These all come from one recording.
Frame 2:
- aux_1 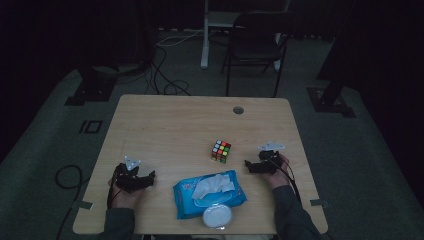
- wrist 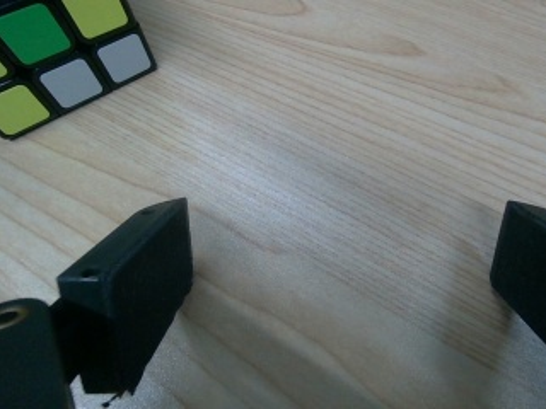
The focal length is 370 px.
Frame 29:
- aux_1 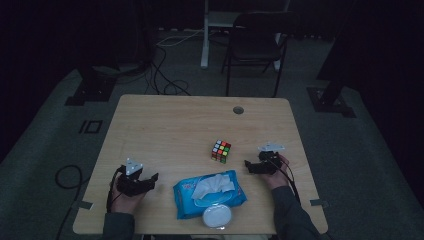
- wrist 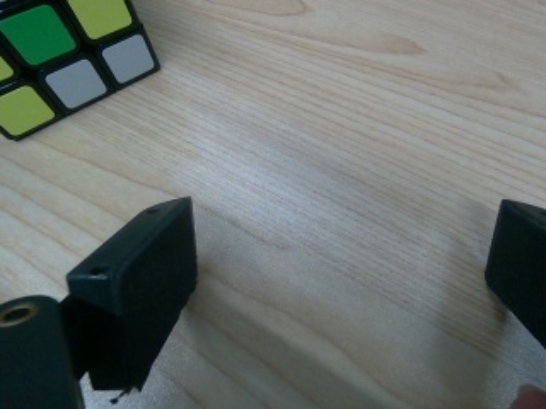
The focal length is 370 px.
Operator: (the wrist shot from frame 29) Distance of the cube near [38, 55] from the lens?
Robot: ~11 cm
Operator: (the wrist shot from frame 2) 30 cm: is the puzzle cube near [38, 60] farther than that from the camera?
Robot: no
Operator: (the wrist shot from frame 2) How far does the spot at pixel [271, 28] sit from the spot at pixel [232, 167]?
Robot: ~7 cm
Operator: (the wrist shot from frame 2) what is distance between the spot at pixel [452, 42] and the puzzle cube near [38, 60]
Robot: ~14 cm
